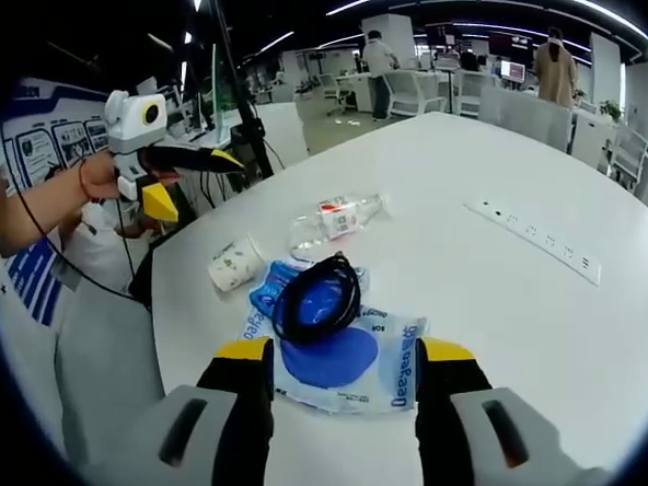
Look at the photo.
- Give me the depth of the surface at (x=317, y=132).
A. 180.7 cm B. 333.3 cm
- B
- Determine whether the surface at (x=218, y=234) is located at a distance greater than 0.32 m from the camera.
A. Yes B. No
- A
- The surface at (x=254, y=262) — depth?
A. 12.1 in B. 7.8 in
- A
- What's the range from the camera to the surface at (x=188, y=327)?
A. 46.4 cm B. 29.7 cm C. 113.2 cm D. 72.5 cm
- B
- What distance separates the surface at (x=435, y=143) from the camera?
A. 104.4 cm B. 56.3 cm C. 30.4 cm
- B
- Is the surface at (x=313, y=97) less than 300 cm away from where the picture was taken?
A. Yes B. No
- B
